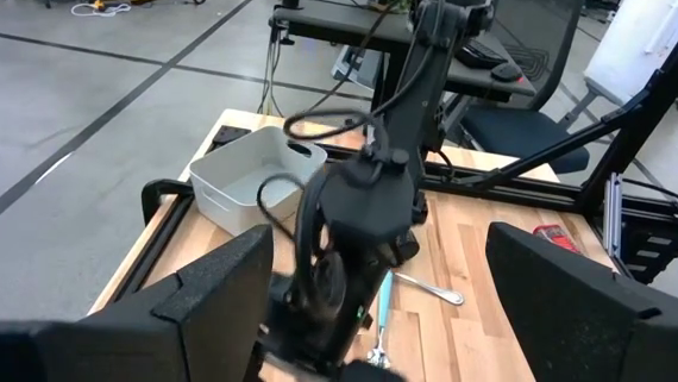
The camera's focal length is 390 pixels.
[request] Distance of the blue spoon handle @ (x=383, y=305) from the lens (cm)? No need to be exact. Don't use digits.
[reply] Fifty-two centimetres.
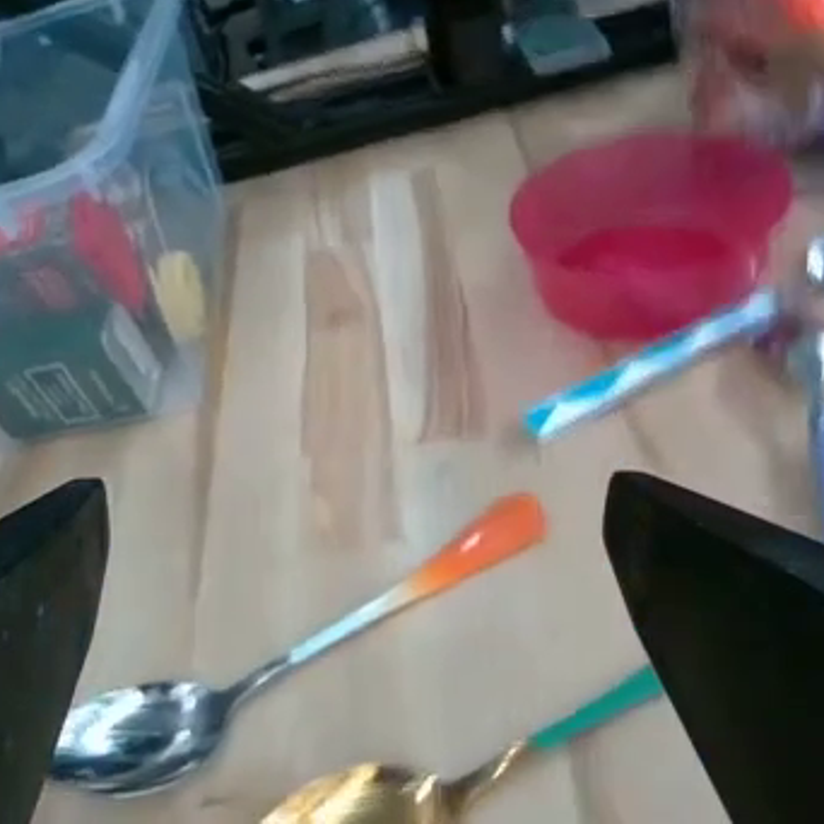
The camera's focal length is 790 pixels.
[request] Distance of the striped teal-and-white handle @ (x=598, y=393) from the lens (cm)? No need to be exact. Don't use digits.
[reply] Thirty-two centimetres.
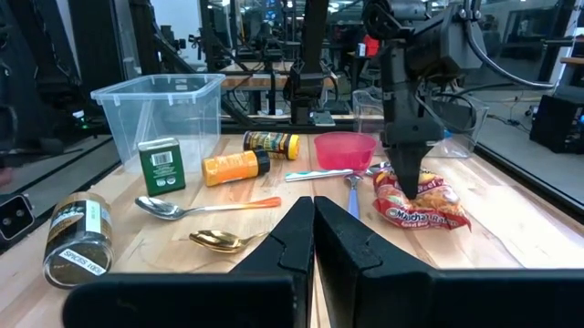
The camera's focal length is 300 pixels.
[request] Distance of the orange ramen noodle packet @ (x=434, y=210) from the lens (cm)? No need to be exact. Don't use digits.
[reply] Thirty-eight centimetres.
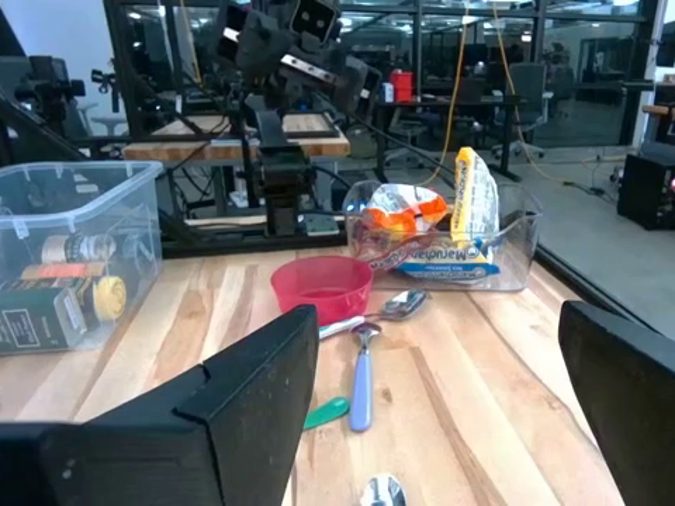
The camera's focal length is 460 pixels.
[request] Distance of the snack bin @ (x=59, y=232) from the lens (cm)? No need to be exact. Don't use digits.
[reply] Forty-one centimetres.
